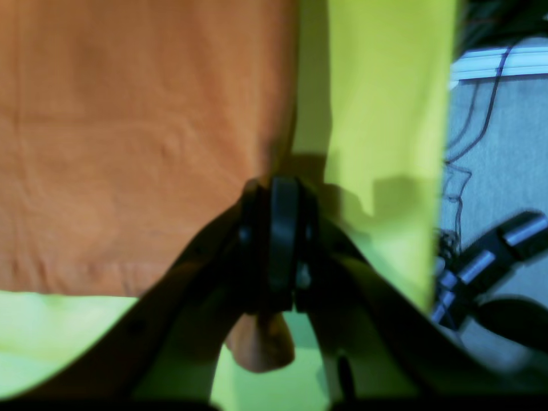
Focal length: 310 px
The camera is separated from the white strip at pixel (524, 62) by 74 centimeters.
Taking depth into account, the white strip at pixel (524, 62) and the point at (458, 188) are 33 centimeters apart.
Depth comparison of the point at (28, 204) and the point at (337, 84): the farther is the point at (28, 204).
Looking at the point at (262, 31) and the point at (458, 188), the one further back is the point at (458, 188).
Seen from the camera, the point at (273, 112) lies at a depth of 14 centimeters.
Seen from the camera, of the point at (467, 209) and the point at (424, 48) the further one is the point at (467, 209).
